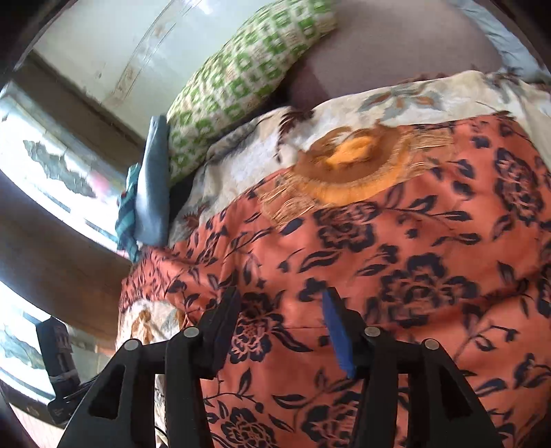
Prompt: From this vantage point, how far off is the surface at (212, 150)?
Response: 50.3 centimeters

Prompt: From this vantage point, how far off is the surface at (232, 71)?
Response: 34.8 centimeters

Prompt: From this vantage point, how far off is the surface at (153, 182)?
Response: 47.2 centimeters

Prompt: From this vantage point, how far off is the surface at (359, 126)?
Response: 25.9 centimeters

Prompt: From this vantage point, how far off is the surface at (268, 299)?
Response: 21.2 centimeters

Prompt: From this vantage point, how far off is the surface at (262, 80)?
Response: 36.7 centimeters

